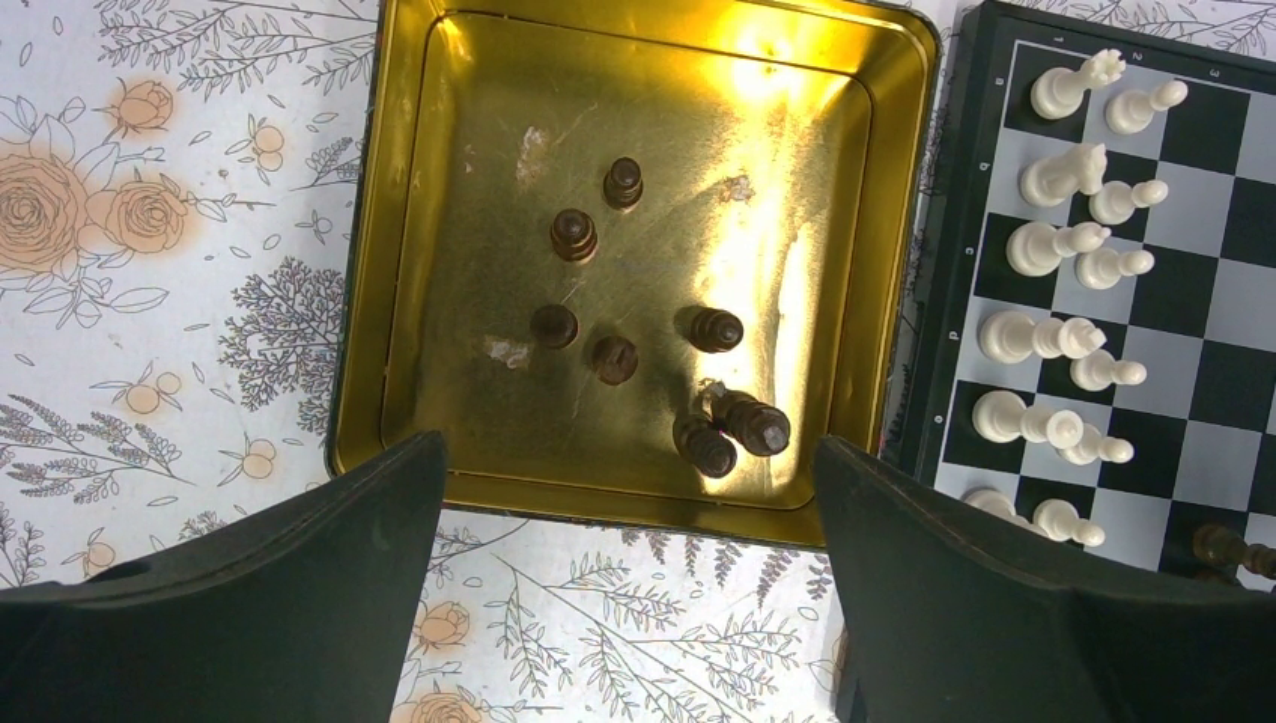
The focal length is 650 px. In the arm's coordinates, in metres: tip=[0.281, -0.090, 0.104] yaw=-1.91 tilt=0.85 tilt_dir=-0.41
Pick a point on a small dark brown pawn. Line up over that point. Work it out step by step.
Small dark brown pawn: at (715, 332)
Spot straight below the gripper: (614, 412)
Offset right in the picture ≈ 0.031 m
Offset up in the picture ≈ 0.029 m
Picture right, in the arm's axes = (cos(yaw), sin(yaw)) = (cos(-1.91), sin(-1.91)) = (-0.333, -0.943)
Picture up, in the arm's axes = (-sin(yaw), cos(yaw)) = (0.943, -0.333)
Move = offset right × picture right + offset up × picture up = 0.031 × (-0.333, -0.943) + 0.029 × (0.943, -0.333) = (0.017, -0.039) m
New position = tip + move = (0.281, -0.090) + (0.017, -0.039) = (0.298, -0.129) m
Distance to move = √(0.017² + (-0.039)²) = 0.043 m
Lined up already (within 0.02 m)? 0.043 ≥ 0.02, so no
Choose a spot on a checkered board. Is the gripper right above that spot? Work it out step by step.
Checkered board: at (1184, 317)
Spot straight below the gripper: (614, 412)
Offset right in the picture ≈ 0.217 m
Offset up in the picture ≈ 0.036 m
Picture right, in the arm's axes = (cos(yaw), sin(yaw)) = (cos(-1.91), sin(-1.91)) = (-0.333, -0.943)
Picture up, in the arm's axes = (-sin(yaw), cos(yaw)) = (0.943, -0.333)
Move = offset right × picture right + offset up × picture up = 0.217 × (-0.333, -0.943) + 0.036 × (0.943, -0.333) = (-0.038, -0.217) m
New position = tip + move = (0.281, -0.090) + (-0.038, -0.217) = (0.243, -0.307) m
Distance to move = √((-0.038)² + (-0.217)²) = 0.220 m
Lined up (within 0.02 m)? 0.220 ≥ 0.02, so no
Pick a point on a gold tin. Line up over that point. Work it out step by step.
Gold tin: at (759, 97)
Spot straight below the gripper: (614, 412)
Offset right in the picture ≈ 0.054 m
Offset up in the picture ≈ 0.118 m
Picture right, in the arm's axes = (cos(yaw), sin(yaw)) = (cos(-1.91), sin(-1.91)) = (-0.333, -0.943)
Picture up, in the arm's axes = (-sin(yaw), cos(yaw)) = (0.943, -0.333)
Move = offset right × picture right + offset up × picture up = 0.054 × (-0.333, -0.943) + 0.118 × (0.943, -0.333) = (0.093, -0.090) m
New position = tip + move = (0.281, -0.090) + (0.093, -0.090) = (0.374, -0.180) m
Distance to move = √(0.093² + (-0.090)²) = 0.129 m
Lined up already (within 0.02 m)? 0.129 ≥ 0.02, so no
